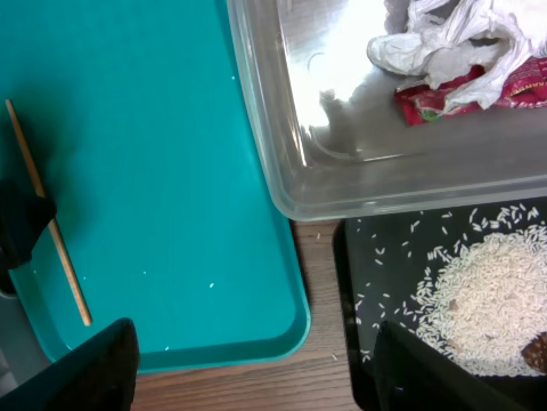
[request] How far apart are the spot at pixel [35, 78] and the spot at pixel [186, 281] in real space, point to point? Use a full sentence.
[reply] Measured point to point, the spot at pixel [35, 78] and the spot at pixel [186, 281] are 23.5 cm apart.
[request] How far away does the spot at pixel [35, 78] sit from the point where this was shot? Use a full sentence.
[reply] The spot at pixel [35, 78] has a depth from the camera of 32.5 cm.
[request] Say the depth of the spot at pixel [339, 37]. Use a full sentence.
[reply] The spot at pixel [339, 37] is at a depth of 27.5 cm.
[request] Which is farther from the spot the photo was taken from, the spot at pixel [438, 362] or the spot at pixel [177, 29]? Use a full sentence.
[reply] Ranking the spot at pixel [438, 362] and the spot at pixel [177, 29] by depth, the farther comes out as the spot at pixel [177, 29].
[request] What distance is there between the spot at pixel [177, 29] and the spot at pixel [213, 77]? Use a full sentence.
[reply] As the crow flies, the spot at pixel [177, 29] to the spot at pixel [213, 77] is 4.8 cm.
[request] How far away from the viewer does the spot at pixel [213, 77] sit? Use a full sentence.
[reply] Looking through the camera, the spot at pixel [213, 77] is about 30.1 cm away.
[request] Give me the range from the camera to the spot at pixel [345, 220]. Use a full sentence.
[reply] Measured from the camera, the spot at pixel [345, 220] is 31.3 cm away.
[request] What distance is the spot at pixel [186, 281] from the camera at? Use a full sentence.
[reply] In this image, the depth of the spot at pixel [186, 281] is roughly 35.8 cm.
